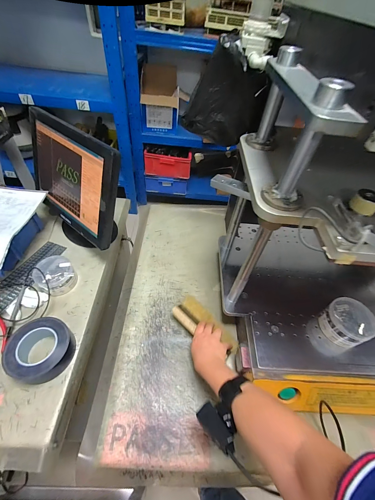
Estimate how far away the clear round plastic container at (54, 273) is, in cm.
64.1
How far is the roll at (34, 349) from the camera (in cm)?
52.8
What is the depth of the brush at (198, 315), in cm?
60.3
